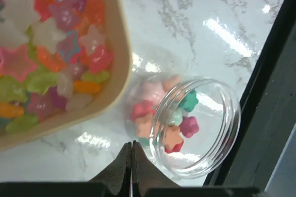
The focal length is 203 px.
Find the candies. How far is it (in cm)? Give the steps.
Position in the image: (17, 64)
Edges: (15, 49), (19, 80)
Size in pixels = sqrt((19 - 15)^2 + (80 - 49)^2) = 31 px
True size ≈ 1.9 cm
Depth = focal length * true size / size in pixels = 203 * 1.9 / 31 = 12.4 cm
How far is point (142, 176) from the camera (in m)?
0.084
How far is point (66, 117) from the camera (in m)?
0.143
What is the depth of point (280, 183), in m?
0.381
